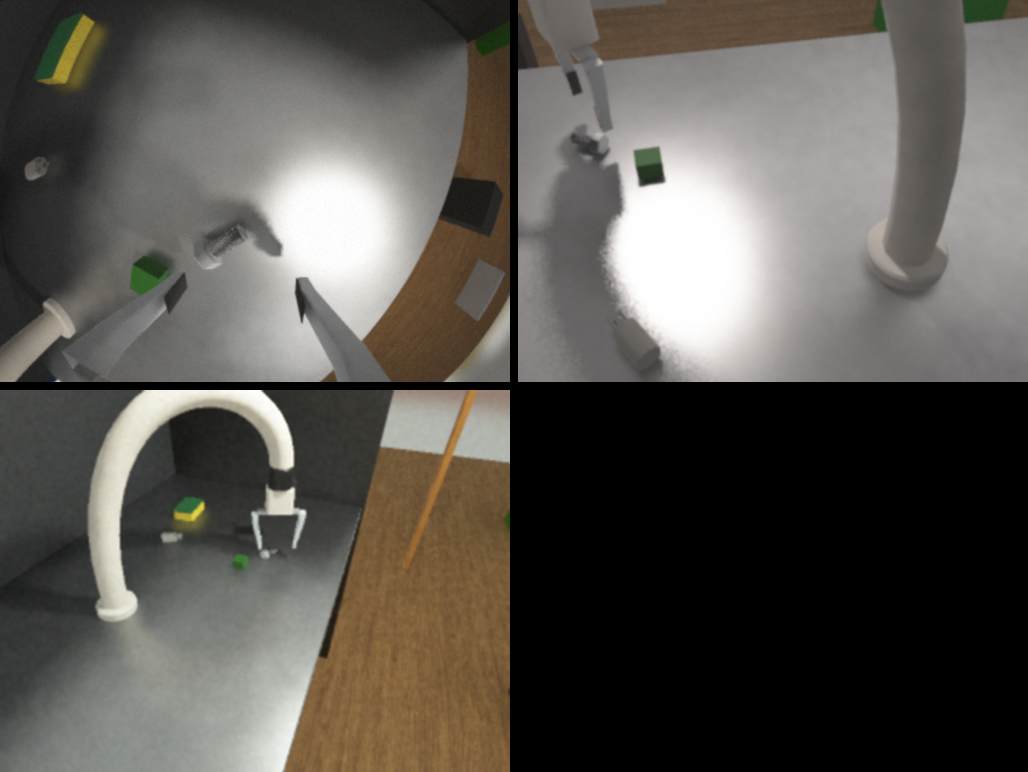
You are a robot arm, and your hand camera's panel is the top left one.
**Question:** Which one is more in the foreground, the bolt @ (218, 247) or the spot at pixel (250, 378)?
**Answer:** the bolt @ (218, 247)

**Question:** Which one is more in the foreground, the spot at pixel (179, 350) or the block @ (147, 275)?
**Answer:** the block @ (147, 275)

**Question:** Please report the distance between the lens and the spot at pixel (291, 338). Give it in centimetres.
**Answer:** 19.3 cm

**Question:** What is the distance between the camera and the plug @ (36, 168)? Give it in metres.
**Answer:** 0.168 m

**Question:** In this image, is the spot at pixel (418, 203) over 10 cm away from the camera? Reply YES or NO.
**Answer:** YES

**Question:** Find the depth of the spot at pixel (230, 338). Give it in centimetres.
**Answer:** 19.7 cm

